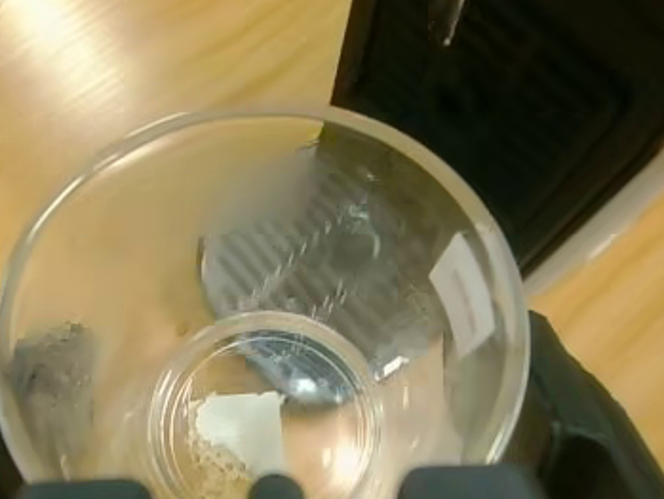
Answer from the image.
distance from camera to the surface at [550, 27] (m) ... 0.138
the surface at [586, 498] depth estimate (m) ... 0.080
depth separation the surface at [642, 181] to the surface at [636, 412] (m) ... 0.067
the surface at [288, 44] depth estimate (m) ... 0.285
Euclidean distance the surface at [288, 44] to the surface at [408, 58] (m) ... 0.127
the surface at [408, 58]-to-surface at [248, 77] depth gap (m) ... 0.099
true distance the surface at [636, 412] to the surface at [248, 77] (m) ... 0.214
